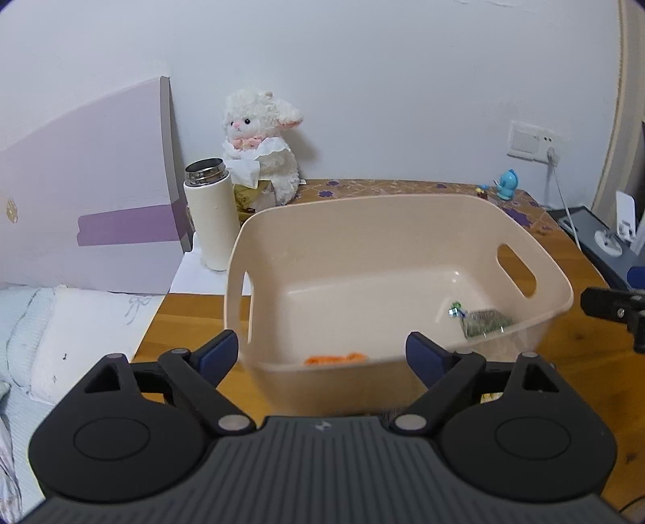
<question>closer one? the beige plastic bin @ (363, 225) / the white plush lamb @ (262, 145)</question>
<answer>the beige plastic bin</answer>
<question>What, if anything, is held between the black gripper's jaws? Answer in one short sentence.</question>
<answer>The gripper is not holding anything between its jaws.</answer>
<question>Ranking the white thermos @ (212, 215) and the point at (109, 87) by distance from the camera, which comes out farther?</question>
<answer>the point at (109, 87)</answer>
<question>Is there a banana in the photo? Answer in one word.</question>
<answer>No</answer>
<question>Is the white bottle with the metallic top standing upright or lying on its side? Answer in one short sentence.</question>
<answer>The bottle is standing upright.</answer>
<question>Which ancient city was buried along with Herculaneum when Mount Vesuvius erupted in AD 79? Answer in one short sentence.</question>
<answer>The city of Pompeii was buried by the eruption.</answer>
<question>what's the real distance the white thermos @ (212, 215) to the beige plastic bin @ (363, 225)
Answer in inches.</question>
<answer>7.6 inches</answer>
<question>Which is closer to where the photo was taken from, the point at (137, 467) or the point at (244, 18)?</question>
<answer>the point at (137, 467)</answer>
